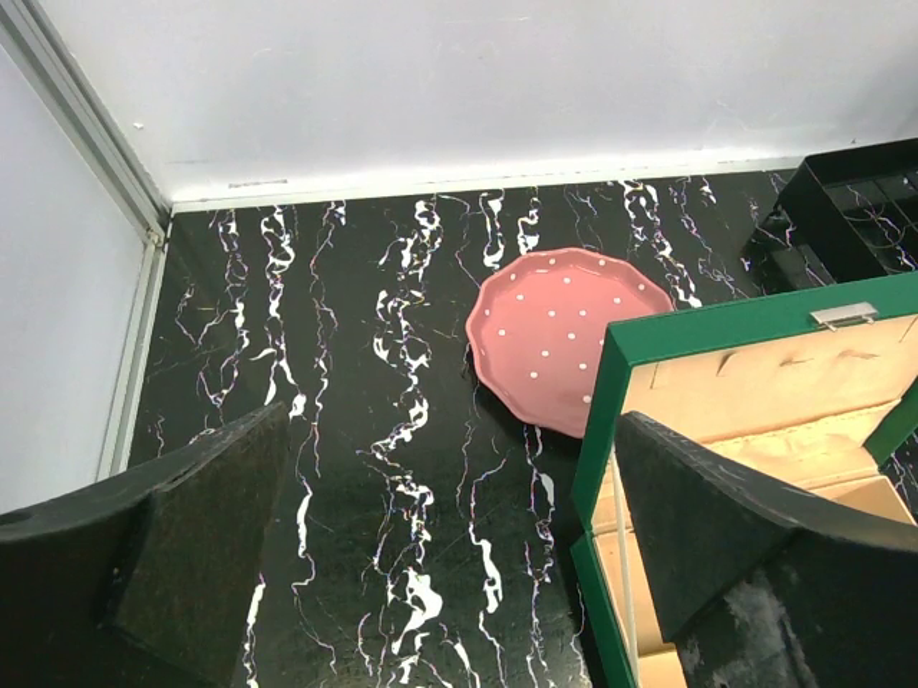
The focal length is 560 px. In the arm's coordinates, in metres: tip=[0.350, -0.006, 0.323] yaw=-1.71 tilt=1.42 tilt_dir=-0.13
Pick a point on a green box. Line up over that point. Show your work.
Green box: at (805, 400)
Where the gripper would land: (454, 595)
Gap right in the image: about 0.224 m
Gap up in the image: about 0.100 m
Image right, in the arm's axes = (cos(yaw), sin(yaw)) = (cos(-1.71), sin(-1.71)) = (-0.139, -0.990)
Image up, in the arm's axes = (-sin(yaw), cos(yaw)) = (0.990, -0.139)
Move = gap right * image right + gap up * image up = 0.224 * (-0.139, -0.990) + 0.100 * (0.990, -0.139) = (0.068, -0.236) m
Target = tip + move = (0.350, -0.006) + (0.068, -0.236) = (0.418, -0.242) m
Length of the move = sqrt(0.068^2 + (-0.236)^2) = 0.246 m
Lined up before the move (within 0.02 m)? 0.246 >= 0.02, so no
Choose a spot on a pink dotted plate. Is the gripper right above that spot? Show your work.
Pink dotted plate: at (542, 311)
Where the gripper would land: (454, 595)
Gap right in the image: about 0.079 m
Gap up in the image: about 0.248 m
Image right, in the arm's axes = (cos(yaw), sin(yaw)) = (cos(-1.71), sin(-1.71)) = (-0.139, -0.990)
Image up, in the arm's axes = (-sin(yaw), cos(yaw)) = (0.990, -0.139)
Move = gap right * image right + gap up * image up = 0.079 * (-0.139, -0.990) + 0.248 * (0.990, -0.139) = (0.235, -0.113) m
Target = tip + move = (0.350, -0.006) + (0.235, -0.113) = (0.585, -0.119) m
Length of the move = sqrt(0.235^2 + (-0.113)^2) = 0.261 m
Lined up (within 0.02 m)? 0.261 >= 0.02, so no
